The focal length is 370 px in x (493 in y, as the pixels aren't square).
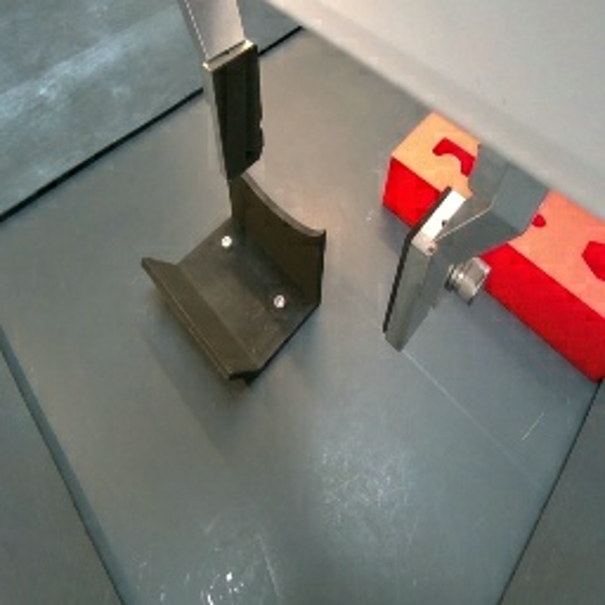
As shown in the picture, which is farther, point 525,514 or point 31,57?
point 31,57

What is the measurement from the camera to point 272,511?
26.7cm

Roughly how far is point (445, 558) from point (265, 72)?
475mm

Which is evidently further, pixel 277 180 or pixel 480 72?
pixel 277 180

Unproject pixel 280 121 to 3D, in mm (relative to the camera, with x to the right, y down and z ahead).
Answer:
(-20, -170, 462)

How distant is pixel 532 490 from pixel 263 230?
0.268 m

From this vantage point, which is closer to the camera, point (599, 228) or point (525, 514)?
point (525, 514)

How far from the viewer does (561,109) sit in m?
0.061

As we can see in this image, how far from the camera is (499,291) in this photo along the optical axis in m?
0.342

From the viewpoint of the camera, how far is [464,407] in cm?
30.2

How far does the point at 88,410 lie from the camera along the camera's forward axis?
299 mm

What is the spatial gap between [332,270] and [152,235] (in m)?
0.187

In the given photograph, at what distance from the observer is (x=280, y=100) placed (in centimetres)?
48.1

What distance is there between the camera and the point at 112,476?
277 mm

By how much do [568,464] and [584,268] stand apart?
0.121 meters

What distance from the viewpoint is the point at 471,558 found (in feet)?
0.833

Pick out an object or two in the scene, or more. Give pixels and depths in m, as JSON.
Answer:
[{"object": "small dark U-shaped block", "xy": [242, 289], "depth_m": 0.343}]

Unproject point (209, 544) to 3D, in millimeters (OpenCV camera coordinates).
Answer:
(-61, 128, 258)
